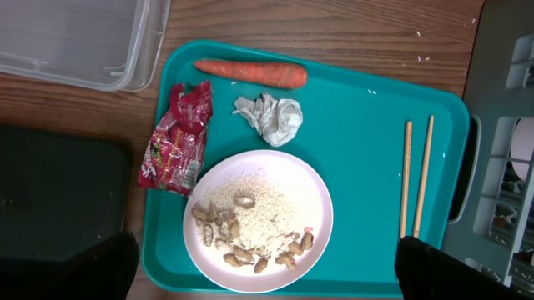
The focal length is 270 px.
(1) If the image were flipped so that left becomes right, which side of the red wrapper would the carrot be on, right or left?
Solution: Left.
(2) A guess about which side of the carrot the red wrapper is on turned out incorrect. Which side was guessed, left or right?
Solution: Right.
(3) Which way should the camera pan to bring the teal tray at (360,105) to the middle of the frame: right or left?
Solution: Right.
